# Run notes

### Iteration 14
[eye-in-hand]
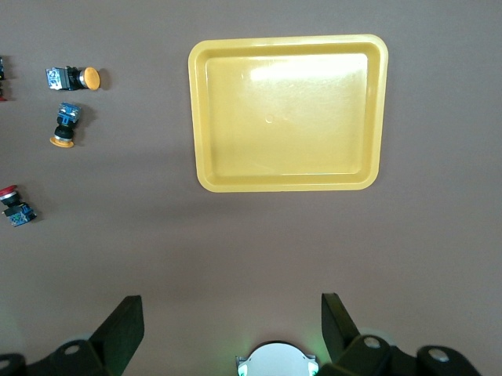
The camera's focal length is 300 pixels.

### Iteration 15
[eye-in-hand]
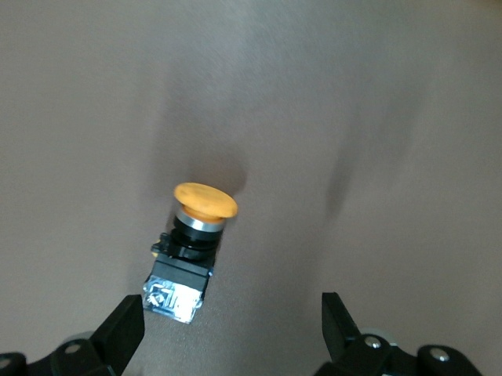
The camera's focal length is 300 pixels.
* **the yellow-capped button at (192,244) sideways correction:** 2.3 centimetres left.
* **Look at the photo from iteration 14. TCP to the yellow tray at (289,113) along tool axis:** 41.0 centimetres.
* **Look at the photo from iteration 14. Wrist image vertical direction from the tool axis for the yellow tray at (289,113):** Up.
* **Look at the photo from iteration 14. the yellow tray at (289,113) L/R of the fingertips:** Right.
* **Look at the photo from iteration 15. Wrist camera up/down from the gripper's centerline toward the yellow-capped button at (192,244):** Up.
